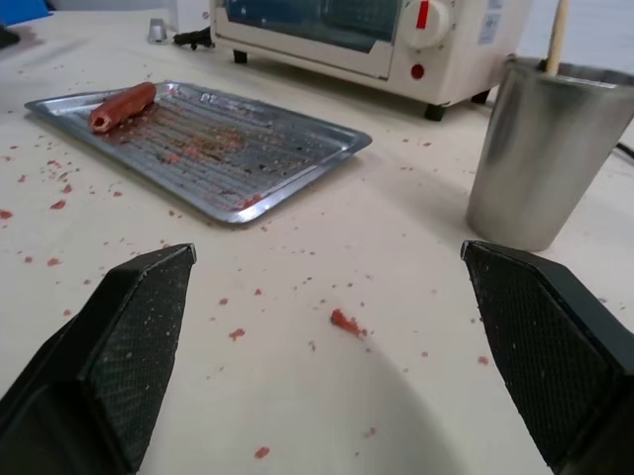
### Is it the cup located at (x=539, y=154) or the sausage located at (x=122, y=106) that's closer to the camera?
the cup

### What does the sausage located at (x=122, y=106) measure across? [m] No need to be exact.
0.02 m

